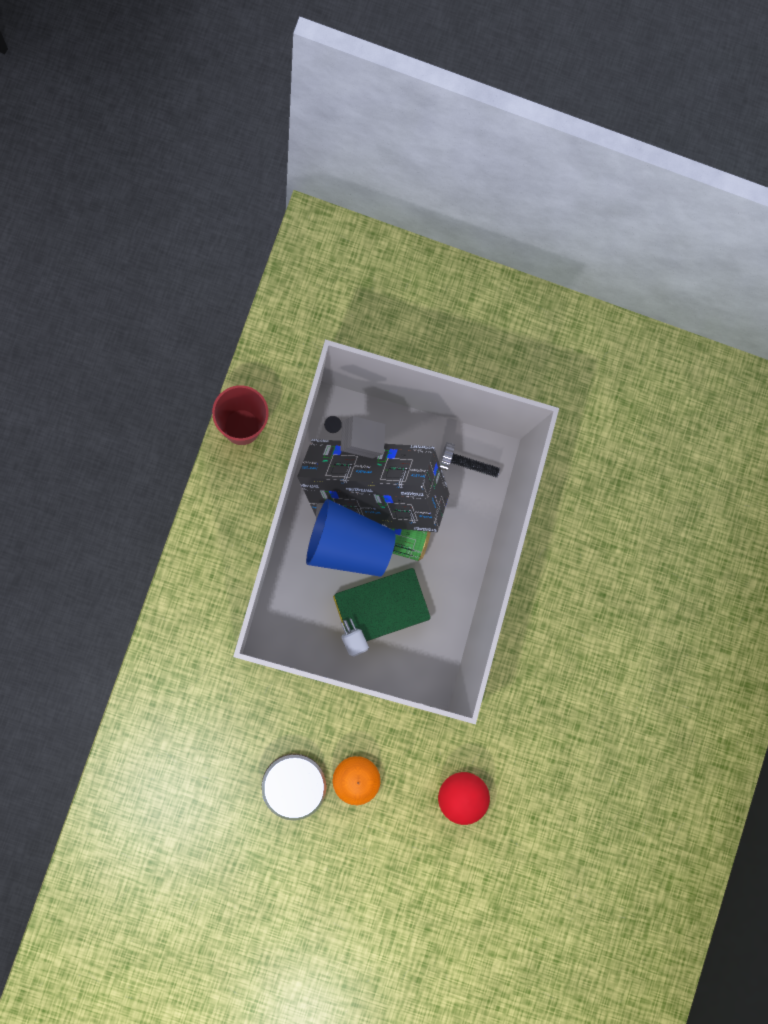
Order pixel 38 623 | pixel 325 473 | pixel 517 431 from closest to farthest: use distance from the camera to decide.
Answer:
1. pixel 325 473
2. pixel 517 431
3. pixel 38 623

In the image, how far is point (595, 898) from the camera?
5.910 feet

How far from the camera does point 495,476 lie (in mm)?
1828

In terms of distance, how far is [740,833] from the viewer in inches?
71.97

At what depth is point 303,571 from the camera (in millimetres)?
1811

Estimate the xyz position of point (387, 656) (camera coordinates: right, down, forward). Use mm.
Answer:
(5, 196, 1809)

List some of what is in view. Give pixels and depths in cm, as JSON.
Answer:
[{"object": "bolt", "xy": [465, 462], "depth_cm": 182.2}, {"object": "block", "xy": [362, 437], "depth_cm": 164.6}]

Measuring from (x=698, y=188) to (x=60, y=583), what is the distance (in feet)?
5.204

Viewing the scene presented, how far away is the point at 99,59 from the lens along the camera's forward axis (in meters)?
2.718

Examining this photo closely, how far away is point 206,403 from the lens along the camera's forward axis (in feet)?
8.733

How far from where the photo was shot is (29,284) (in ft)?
8.714

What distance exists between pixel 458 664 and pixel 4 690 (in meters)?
1.131

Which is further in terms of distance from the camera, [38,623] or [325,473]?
[38,623]

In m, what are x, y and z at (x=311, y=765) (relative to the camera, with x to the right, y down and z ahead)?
(-0.095, 0.334, 1.753)

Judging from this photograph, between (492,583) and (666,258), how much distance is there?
46.7cm

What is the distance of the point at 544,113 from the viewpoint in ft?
4.666

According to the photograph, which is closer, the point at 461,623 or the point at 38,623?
the point at 461,623

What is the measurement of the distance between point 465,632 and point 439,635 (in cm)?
3.6
